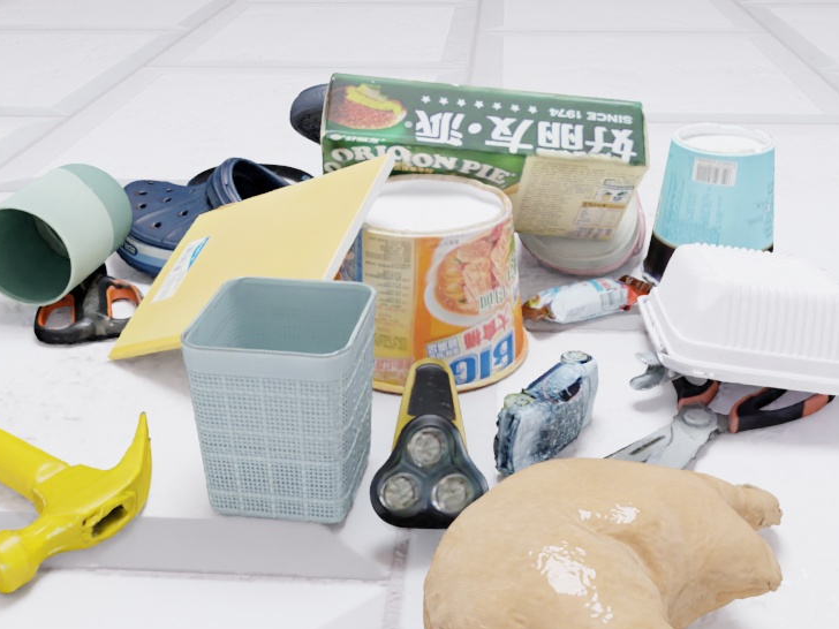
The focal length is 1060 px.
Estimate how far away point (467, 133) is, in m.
0.783
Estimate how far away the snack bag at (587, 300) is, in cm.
80.2
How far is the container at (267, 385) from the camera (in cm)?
58.6
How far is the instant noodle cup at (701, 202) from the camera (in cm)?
85.0
